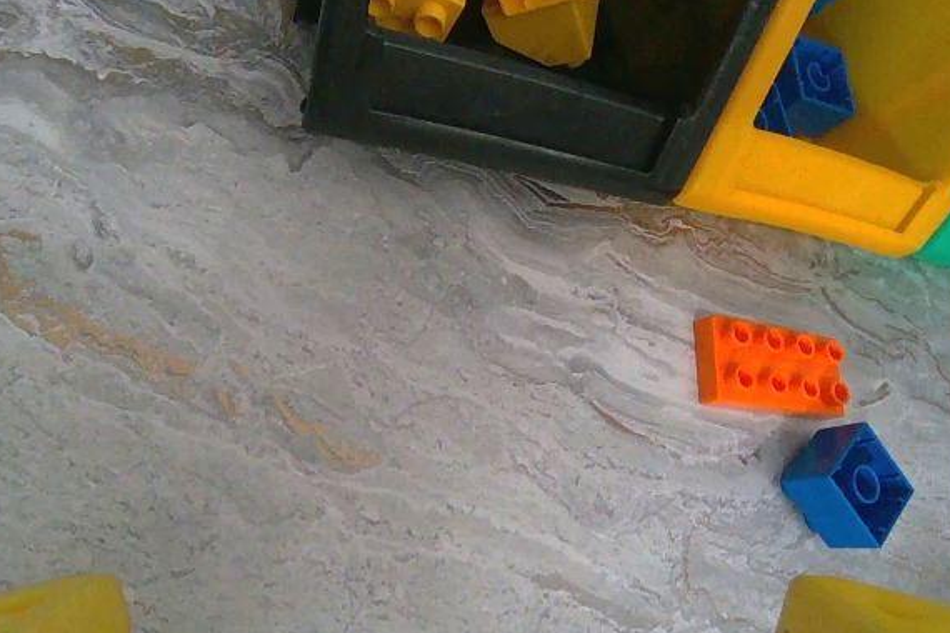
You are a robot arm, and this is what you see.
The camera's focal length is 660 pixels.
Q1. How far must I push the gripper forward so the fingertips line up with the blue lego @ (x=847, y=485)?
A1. Around 12 centimeters to go.

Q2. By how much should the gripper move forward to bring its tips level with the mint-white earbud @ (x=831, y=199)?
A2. I can't spot any mint-white earbud.

